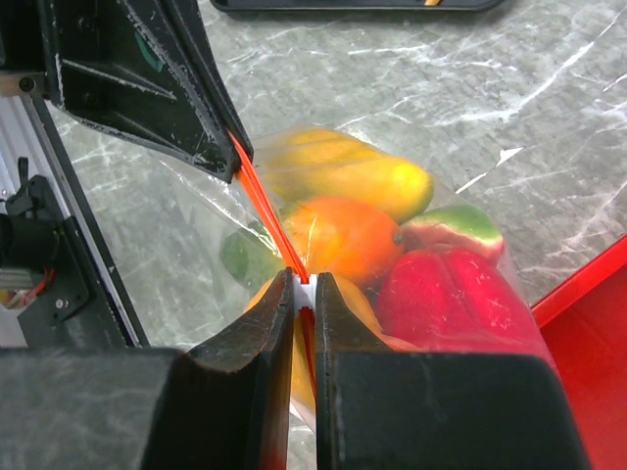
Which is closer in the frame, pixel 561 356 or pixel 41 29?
pixel 41 29

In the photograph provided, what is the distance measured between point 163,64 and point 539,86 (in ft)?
1.116

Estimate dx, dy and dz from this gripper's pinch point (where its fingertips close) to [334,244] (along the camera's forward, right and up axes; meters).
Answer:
(0.036, 0.012, 0.013)

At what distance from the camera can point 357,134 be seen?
39.7cm

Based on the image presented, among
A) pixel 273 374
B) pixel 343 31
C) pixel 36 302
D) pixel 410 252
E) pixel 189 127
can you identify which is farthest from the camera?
pixel 36 302

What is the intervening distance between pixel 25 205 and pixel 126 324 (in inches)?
8.94

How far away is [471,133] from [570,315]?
18.1cm

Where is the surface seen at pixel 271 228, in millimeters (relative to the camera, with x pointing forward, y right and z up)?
(153, -19, 2)

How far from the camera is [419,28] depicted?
1.298ft

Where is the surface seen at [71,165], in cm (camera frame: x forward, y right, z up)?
(51.0, -33.4, 9.0)

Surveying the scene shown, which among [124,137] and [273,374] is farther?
[124,137]

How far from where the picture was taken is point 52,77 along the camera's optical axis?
159 mm

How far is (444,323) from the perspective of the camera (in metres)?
0.175

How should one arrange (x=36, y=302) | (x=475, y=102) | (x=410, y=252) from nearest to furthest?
1. (x=410, y=252)
2. (x=475, y=102)
3. (x=36, y=302)

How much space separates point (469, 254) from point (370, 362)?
0.176 m

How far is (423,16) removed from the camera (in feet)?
1.301

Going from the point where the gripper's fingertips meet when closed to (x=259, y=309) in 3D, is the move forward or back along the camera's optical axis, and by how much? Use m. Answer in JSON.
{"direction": "back", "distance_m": 0.047}

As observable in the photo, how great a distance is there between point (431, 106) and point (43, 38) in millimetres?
320

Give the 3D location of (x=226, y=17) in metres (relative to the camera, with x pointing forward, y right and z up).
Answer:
(0.472, -0.116, 0.267)

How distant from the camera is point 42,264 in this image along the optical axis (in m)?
0.465

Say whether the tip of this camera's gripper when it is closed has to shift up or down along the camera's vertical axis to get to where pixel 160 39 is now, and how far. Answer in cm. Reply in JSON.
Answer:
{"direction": "up", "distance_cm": 9.1}

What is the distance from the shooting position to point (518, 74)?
35.9cm

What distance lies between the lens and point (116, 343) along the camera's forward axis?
43.9 centimetres

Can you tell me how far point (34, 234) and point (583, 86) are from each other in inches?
23.61

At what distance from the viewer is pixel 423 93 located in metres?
0.383

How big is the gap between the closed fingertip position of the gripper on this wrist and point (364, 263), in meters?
0.046

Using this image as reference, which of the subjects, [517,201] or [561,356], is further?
[517,201]
